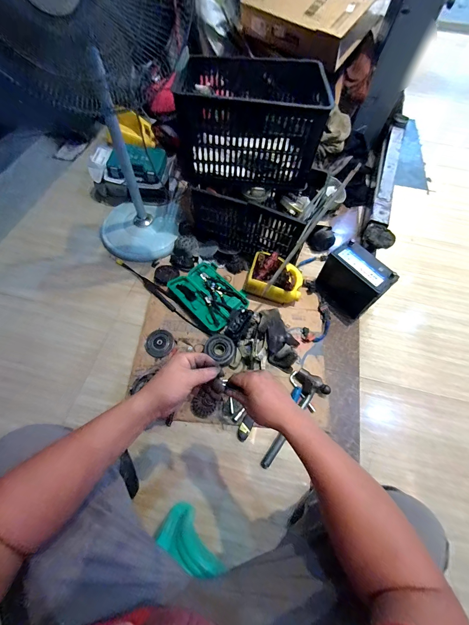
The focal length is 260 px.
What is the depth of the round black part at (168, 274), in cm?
109.7
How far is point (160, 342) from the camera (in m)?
0.954
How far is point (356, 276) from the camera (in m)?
0.964
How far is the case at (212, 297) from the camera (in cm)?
105.8
